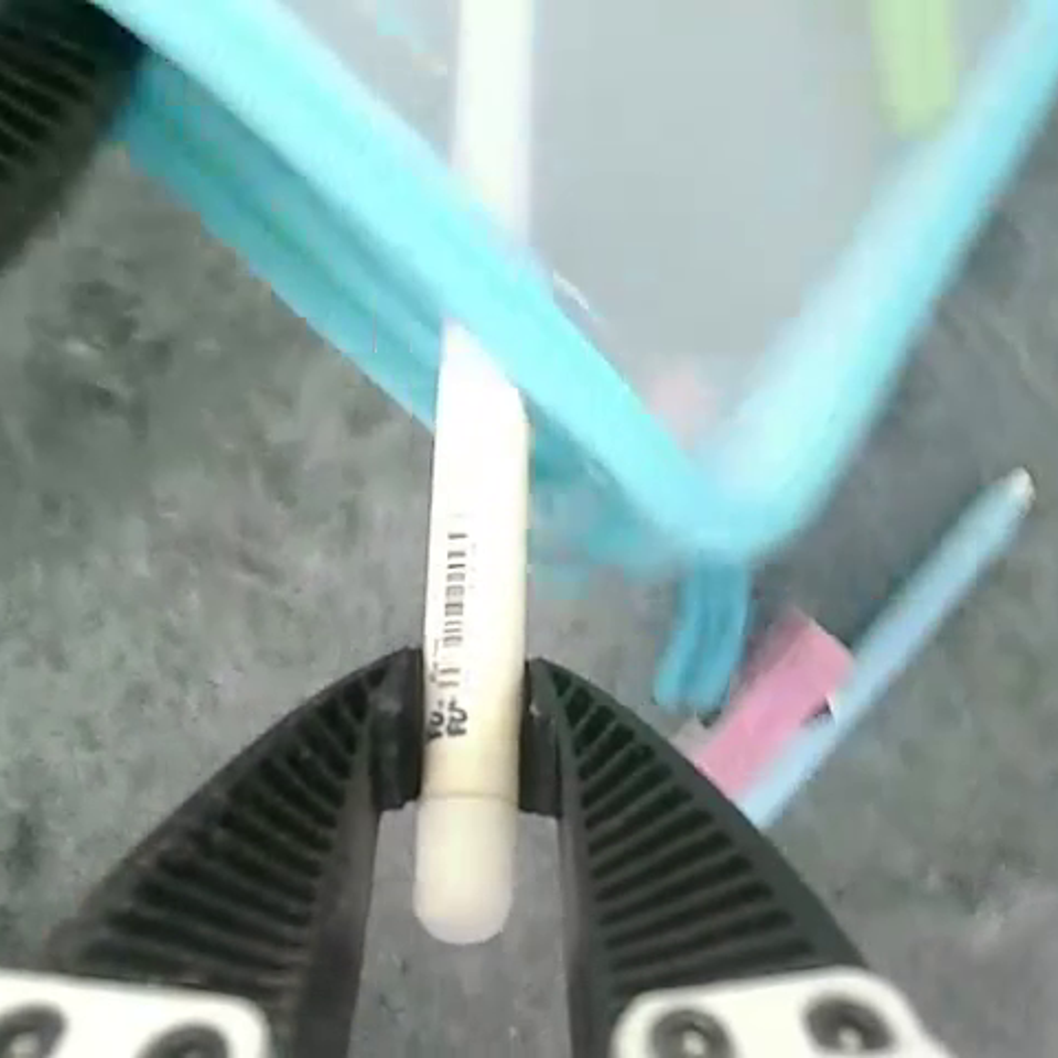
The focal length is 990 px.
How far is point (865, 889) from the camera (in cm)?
26.2
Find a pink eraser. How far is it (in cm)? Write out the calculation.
Location: (799, 666)
Edges: (740, 684), (797, 729)
Span in the image = √((797 − 740)² + (729 − 684)²) = 73 px
Actual span ≈ 1.7 cm
Distance = focal length × actual span / span in the image = 990 × 1.7 / 73 = 23.1 cm
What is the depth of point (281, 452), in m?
0.23
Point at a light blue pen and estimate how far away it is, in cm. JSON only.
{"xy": [990, 523], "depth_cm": 24.8}
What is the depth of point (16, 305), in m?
0.22
